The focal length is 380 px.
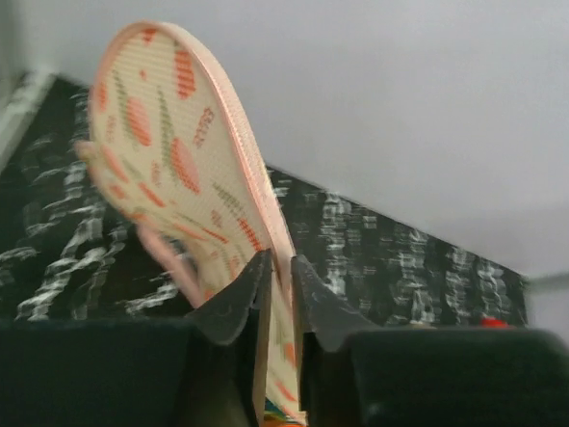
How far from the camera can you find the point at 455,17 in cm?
37.9

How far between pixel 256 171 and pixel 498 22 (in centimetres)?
37.4

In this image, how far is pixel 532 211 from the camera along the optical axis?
2.272ft

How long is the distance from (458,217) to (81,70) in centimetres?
71.4

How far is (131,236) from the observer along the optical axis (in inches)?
20.59

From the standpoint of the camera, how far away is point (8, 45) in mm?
488

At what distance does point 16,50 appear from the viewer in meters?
0.50

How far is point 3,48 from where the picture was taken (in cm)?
48.5

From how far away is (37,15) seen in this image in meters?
0.46

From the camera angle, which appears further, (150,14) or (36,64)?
(36,64)

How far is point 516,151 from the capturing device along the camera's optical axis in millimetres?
549

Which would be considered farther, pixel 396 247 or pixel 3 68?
pixel 396 247

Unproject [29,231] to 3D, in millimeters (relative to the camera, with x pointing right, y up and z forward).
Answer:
(-319, -23, 467)

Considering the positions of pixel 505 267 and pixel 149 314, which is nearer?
pixel 149 314

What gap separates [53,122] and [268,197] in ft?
1.69

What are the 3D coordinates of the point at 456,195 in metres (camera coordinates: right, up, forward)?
(0.316, 0.034, 0.683)

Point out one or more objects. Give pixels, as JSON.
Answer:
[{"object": "bag", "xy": [171, 141]}]

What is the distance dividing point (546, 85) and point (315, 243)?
40.1 cm
